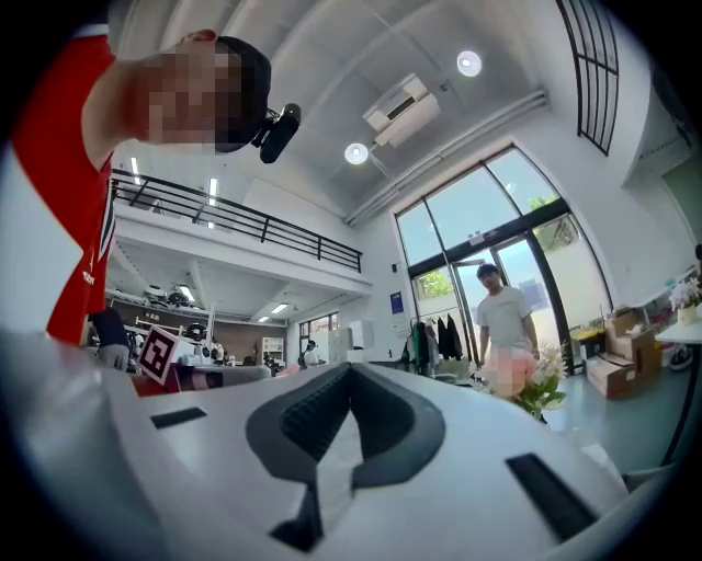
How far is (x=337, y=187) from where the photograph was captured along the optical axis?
500.1cm

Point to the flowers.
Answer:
(516, 379)

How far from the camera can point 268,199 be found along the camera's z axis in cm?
354.1

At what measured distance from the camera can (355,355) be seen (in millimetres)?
3511

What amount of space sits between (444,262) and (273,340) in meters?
7.408

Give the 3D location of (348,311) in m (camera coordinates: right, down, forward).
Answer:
(-0.165, 0.939, 4.740)

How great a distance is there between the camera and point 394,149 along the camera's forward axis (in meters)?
3.808

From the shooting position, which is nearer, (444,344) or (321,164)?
(444,344)

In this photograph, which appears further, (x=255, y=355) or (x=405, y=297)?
(x=255, y=355)

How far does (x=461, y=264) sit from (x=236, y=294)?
5.745m

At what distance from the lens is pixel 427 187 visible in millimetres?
3632

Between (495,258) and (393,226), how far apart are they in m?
2.499

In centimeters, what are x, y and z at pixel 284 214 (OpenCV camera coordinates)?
(-168.8, -159.8, 369.0)

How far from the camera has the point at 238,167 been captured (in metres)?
3.895

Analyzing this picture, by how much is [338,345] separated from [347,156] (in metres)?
4.662

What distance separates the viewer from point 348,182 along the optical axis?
15.848 feet

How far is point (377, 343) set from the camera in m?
3.700

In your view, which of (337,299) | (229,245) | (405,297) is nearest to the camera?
(229,245)
